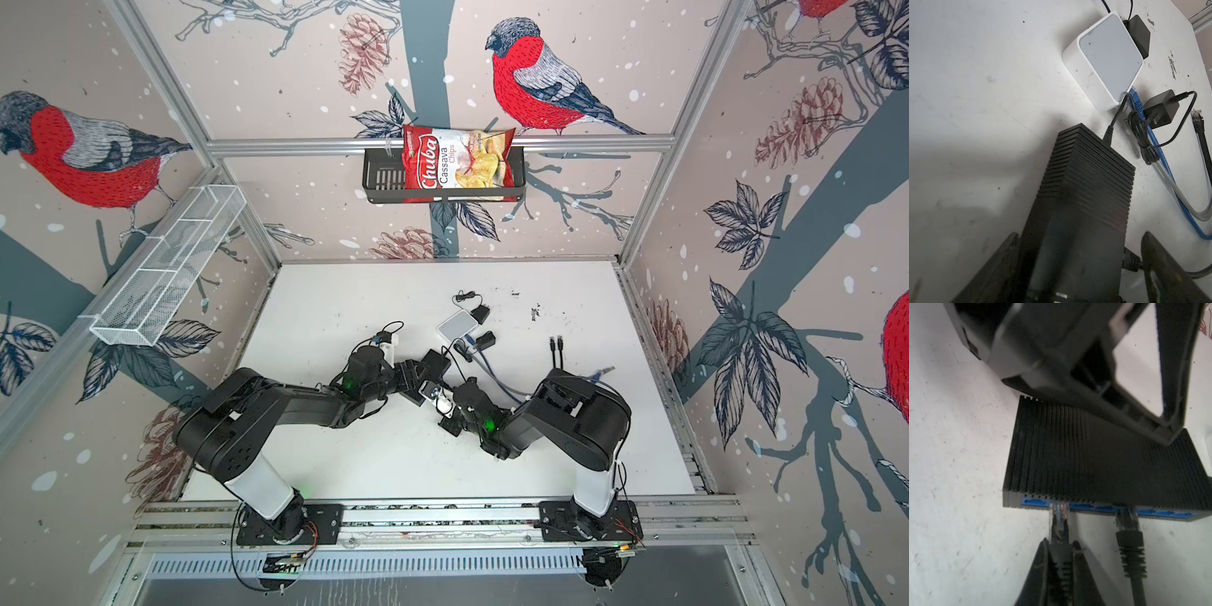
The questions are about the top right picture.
Distance, please: fingertips to the switch at pixel x=1089, y=173. Report lengths in centimetres.
about 3.8 centimetres
to get to the white box at pixel x=1102, y=59, which way does the gripper go and how far on each axis
Report lengths in centimetres.
right: 2.3 centimetres / up: 6.9 centimetres / forward: 12.0 centimetres
